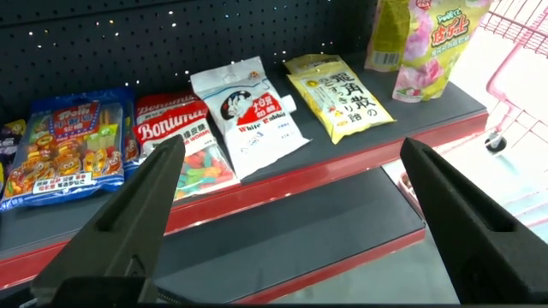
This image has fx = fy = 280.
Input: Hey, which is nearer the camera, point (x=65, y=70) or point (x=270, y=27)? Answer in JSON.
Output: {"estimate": "point (x=65, y=70)"}
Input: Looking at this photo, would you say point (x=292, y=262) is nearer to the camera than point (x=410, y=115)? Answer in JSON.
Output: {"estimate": false}
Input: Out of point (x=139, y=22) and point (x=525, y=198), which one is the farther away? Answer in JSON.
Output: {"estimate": "point (x=525, y=198)"}
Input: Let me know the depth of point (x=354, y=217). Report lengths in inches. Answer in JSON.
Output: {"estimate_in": 32.7}
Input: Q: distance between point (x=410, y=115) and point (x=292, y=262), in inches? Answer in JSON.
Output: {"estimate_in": 18.5}
